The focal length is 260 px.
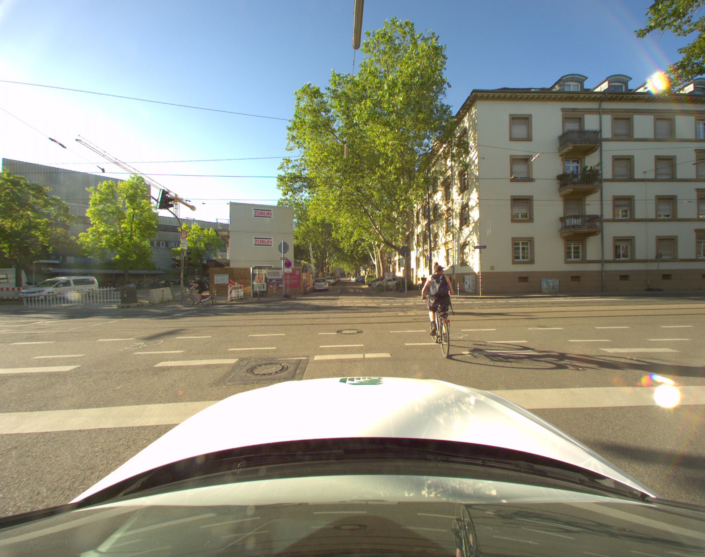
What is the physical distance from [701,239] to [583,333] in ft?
86.8

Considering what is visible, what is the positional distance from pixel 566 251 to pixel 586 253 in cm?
158

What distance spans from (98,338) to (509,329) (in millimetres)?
11321

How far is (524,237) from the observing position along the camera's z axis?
20.3 meters

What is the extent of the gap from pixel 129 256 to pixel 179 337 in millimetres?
37421

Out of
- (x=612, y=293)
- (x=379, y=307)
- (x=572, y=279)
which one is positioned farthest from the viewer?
(x=572, y=279)

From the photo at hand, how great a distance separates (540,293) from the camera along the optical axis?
63.6 feet

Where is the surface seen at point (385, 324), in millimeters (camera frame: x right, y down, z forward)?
(890, 1510, 8493)

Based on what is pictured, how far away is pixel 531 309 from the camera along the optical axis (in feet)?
37.9

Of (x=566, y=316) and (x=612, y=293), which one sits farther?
(x=612, y=293)

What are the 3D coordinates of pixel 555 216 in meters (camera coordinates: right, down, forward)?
(15.37, -4.63, 20.44)

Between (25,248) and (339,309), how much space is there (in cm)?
2751

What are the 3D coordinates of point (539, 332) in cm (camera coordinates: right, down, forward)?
(481, 146, 698)

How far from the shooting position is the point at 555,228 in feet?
67.1

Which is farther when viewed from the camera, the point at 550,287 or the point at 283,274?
the point at 283,274

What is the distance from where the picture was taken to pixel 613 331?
7175 millimetres

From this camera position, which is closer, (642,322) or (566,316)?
(642,322)

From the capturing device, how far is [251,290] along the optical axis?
810 inches

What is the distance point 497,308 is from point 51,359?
14452mm

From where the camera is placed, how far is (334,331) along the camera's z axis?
7.54 meters

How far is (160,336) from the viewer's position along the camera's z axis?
731cm

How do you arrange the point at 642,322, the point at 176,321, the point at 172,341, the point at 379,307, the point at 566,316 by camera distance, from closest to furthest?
the point at 172,341, the point at 642,322, the point at 566,316, the point at 176,321, the point at 379,307

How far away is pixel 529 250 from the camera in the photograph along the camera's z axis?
810 inches
